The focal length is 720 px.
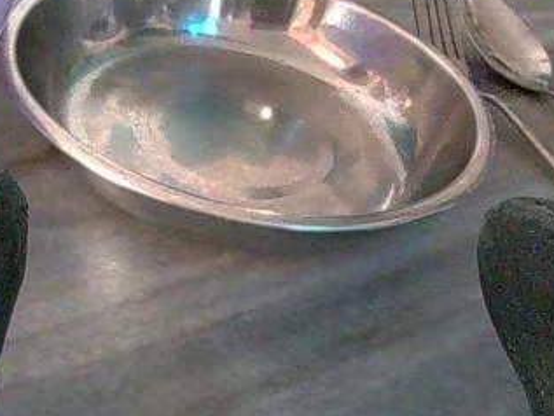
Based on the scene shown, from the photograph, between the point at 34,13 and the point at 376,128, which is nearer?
the point at 34,13

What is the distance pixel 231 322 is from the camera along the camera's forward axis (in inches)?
7.12

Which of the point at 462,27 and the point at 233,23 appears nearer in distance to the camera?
the point at 233,23

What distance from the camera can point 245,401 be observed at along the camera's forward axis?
0.165 meters

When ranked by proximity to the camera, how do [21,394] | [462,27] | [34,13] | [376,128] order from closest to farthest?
[21,394]
[34,13]
[376,128]
[462,27]

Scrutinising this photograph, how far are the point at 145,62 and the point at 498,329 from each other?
0.185 metres

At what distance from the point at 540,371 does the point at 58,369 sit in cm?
10.6

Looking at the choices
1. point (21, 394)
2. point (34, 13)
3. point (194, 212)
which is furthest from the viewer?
point (34, 13)

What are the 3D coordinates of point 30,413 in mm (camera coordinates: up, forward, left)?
(-44, 148, 53)

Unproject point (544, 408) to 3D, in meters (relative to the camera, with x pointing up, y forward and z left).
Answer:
(-0.024, 0.091, -0.032)

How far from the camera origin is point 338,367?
0.179m

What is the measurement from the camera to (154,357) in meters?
0.167

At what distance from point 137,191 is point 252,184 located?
2.36 inches

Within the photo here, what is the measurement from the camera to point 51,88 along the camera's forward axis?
216 mm

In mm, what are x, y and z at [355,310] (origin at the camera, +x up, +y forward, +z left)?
(-28, 195, -21)

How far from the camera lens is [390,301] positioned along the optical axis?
0.201m

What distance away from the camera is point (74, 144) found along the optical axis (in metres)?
0.176

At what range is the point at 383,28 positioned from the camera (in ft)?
0.905

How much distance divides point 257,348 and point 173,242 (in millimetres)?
40

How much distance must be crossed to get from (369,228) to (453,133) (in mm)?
81

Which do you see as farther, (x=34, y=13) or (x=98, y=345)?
(x=34, y=13)

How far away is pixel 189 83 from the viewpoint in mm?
256
